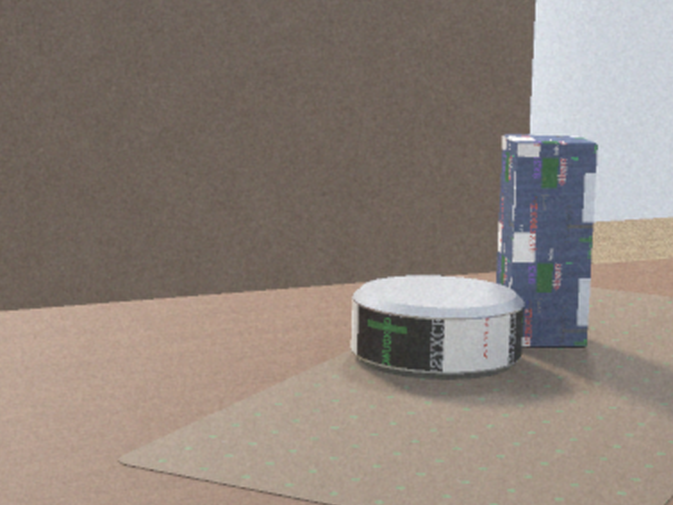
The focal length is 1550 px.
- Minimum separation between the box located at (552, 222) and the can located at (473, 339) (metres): 0.006
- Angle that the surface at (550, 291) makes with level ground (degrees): 90
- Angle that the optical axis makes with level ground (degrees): 10
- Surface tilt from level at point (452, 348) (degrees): 90
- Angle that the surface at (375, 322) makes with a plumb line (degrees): 0
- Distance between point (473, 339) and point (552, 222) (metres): 0.095
